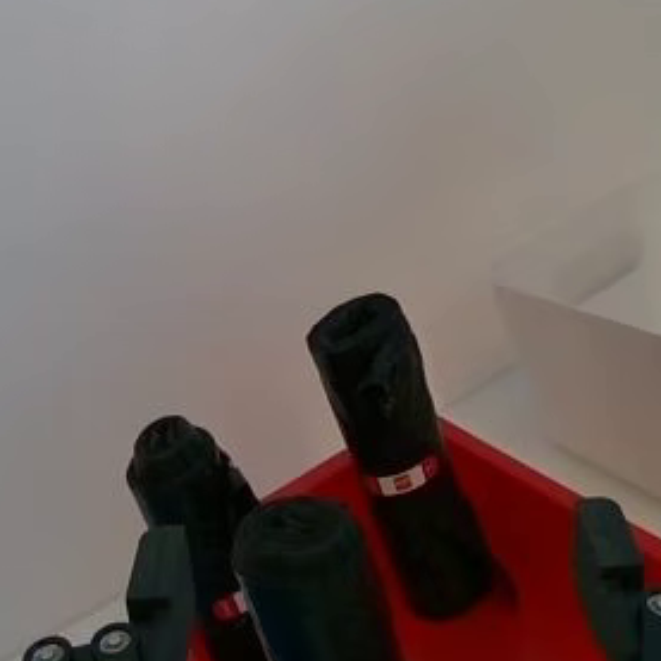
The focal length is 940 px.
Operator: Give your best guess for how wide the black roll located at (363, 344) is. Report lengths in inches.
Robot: 1.5in
